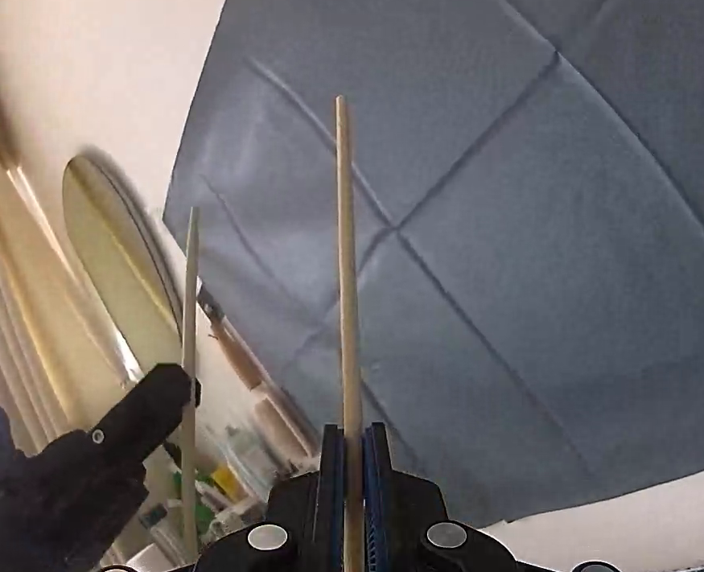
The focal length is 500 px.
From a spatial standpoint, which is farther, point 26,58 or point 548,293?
point 26,58

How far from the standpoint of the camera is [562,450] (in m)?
0.39

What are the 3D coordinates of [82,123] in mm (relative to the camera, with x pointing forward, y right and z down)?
(860, -542, -338)

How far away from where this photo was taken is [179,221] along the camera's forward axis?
28.12 inches

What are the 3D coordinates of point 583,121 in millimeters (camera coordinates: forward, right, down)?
(274, 145, -105)

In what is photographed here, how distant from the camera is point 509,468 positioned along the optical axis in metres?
0.45

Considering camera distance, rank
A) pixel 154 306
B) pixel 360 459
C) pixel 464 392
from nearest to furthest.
1. pixel 360 459
2. pixel 464 392
3. pixel 154 306

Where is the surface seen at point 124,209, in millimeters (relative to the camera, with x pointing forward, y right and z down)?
(814, -406, -142)

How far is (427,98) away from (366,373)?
1.020ft

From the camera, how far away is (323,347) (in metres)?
0.58

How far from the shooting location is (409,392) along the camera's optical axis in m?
0.50

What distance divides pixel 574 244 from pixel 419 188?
0.433ft

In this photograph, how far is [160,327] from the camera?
0.93 meters

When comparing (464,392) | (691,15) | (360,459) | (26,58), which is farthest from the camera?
(26,58)

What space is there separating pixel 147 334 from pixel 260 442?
1.315 ft

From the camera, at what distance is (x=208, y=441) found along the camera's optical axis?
3.208ft

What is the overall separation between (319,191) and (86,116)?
653 mm

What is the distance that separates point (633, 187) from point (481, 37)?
14.0 centimetres

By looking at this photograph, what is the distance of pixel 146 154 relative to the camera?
2.330 ft

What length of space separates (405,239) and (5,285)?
1197 millimetres

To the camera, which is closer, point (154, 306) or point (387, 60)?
point (387, 60)

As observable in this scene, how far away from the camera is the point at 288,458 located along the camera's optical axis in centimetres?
76.4
